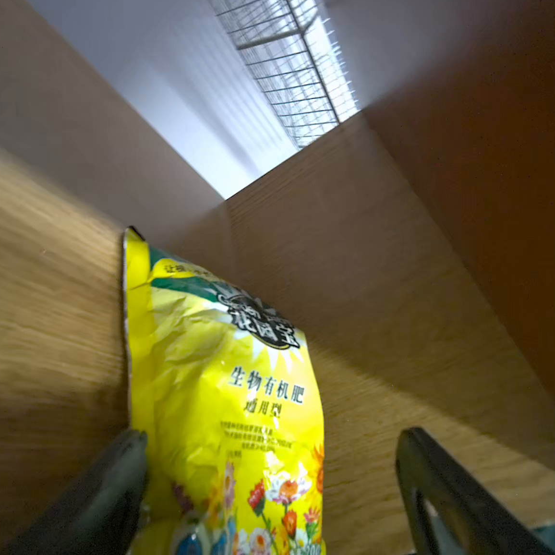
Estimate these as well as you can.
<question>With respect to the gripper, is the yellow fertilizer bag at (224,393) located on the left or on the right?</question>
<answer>left</answer>
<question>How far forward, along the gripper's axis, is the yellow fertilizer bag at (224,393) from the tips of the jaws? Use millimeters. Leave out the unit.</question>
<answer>9</answer>
